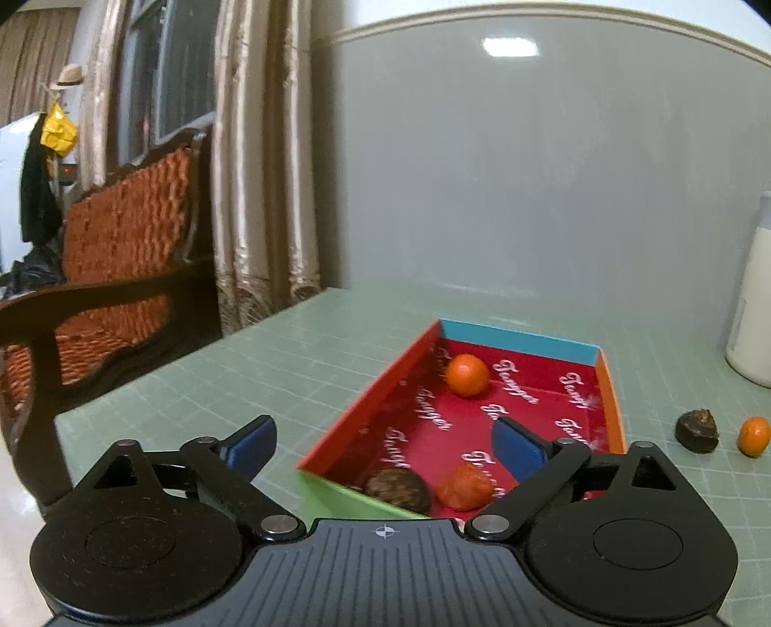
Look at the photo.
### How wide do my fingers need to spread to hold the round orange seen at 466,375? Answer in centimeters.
I'd estimate 4.2 cm.

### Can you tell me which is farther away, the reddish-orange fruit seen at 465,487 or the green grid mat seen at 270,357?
the green grid mat

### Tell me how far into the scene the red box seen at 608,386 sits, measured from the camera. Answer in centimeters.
The red box seen at 608,386 sits about 23.4 cm away.

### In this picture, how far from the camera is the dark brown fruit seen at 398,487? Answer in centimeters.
It's 19.0 cm away.

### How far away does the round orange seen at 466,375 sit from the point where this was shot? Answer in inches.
Approximately 12.2 in.

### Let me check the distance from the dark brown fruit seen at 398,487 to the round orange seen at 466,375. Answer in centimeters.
Just about 14.4 cm.

